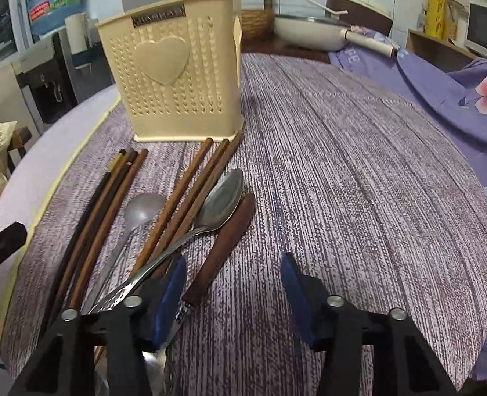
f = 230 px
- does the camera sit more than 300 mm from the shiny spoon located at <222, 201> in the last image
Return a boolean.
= False
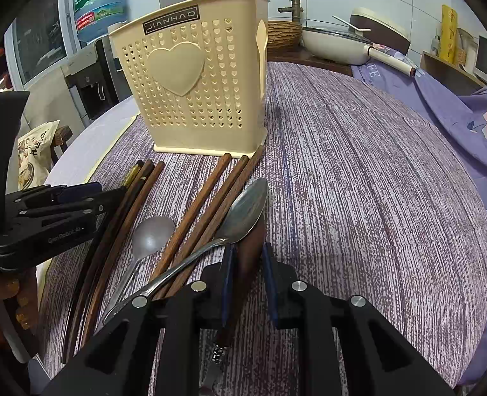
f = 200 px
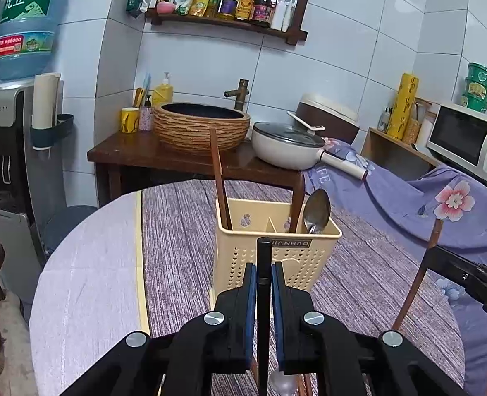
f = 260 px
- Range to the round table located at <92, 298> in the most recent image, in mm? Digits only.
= 300
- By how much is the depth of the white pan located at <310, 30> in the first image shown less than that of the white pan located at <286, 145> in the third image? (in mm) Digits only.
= 291
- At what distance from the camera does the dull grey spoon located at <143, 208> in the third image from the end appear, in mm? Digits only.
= 178
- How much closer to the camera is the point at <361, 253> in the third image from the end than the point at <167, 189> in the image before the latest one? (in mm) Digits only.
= 33
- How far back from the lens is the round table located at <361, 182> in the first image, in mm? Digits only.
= 193
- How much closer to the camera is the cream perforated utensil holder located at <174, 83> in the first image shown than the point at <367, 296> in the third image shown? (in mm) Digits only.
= 199
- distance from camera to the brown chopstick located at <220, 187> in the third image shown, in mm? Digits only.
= 286
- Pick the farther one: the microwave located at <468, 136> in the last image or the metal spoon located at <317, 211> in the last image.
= microwave
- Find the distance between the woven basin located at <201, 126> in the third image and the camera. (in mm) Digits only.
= 816
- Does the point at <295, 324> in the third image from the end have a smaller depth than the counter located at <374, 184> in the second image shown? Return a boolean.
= True
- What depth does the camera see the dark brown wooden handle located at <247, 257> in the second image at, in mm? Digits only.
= 123
